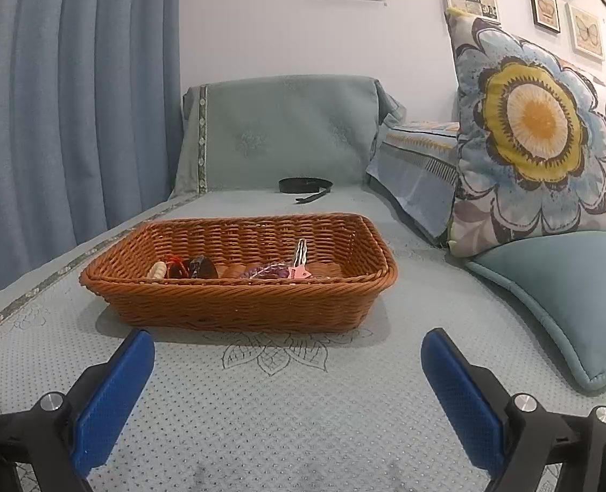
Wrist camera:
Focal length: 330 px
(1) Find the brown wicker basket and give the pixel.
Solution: column 238, row 302
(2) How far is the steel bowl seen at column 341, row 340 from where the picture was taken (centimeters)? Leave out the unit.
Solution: Not visible
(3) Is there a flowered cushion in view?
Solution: Yes
